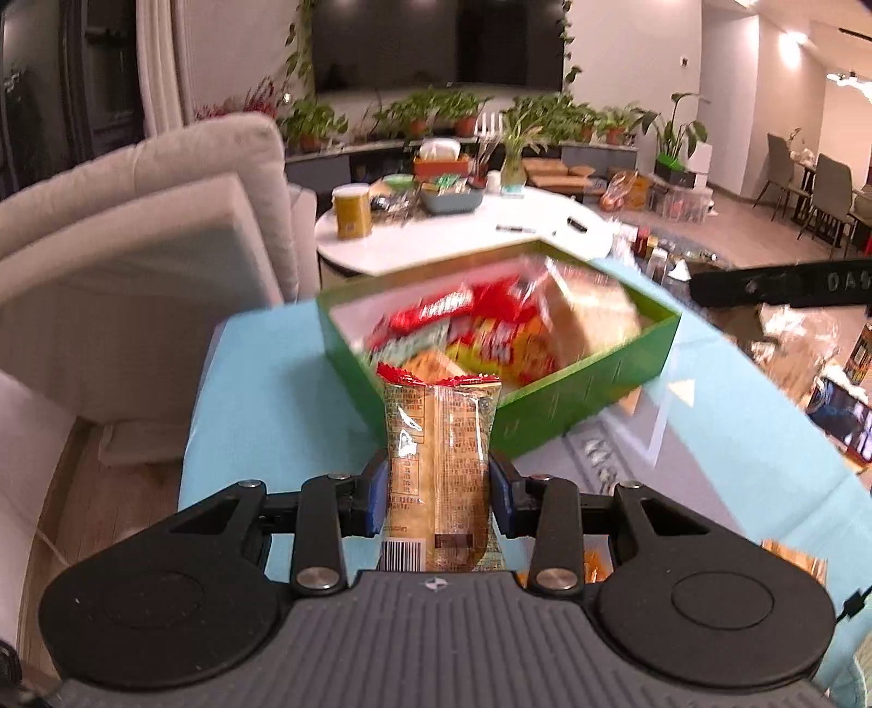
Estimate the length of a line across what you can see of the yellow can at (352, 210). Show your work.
Actual size ≈ 8.1 cm
Edge pixels: (334, 212), (370, 209)
Size in the image = √((370 - 334)² + (212 - 209)²) = 36 px
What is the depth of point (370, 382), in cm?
26.8
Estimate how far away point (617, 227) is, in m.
1.06
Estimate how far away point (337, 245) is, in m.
0.88
